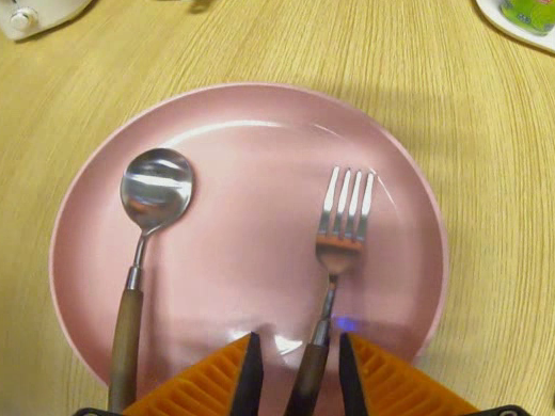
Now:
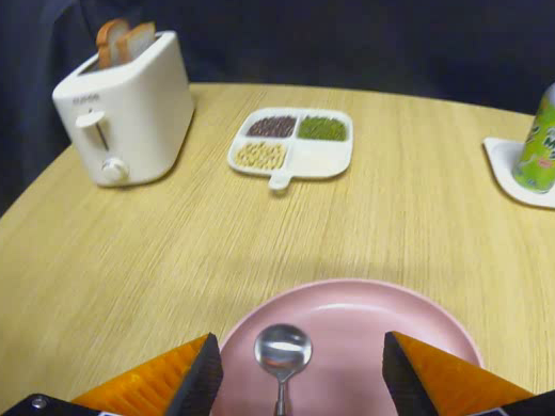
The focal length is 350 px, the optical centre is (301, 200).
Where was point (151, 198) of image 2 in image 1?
[60, 40]
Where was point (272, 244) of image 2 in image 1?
[176, 61]
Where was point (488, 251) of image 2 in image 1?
[463, 77]
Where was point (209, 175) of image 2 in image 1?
[125, 6]
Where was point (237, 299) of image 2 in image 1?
[122, 126]
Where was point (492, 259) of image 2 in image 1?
[468, 88]
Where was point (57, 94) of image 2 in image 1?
out of view
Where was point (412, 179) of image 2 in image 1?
out of view
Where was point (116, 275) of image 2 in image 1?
[10, 124]
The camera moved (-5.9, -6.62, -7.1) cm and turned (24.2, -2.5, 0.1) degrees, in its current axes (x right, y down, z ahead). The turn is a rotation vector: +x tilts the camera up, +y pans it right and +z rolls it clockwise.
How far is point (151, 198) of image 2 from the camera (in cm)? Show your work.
Same point in image 1: (60, 40)
Lens distortion: too large to triangulate
Depth by eye ~ 41.0 cm
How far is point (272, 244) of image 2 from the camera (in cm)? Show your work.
Same point in image 1: (176, 61)
Lens distortion: too large to triangulate
Depth by eye ~ 35.3 cm
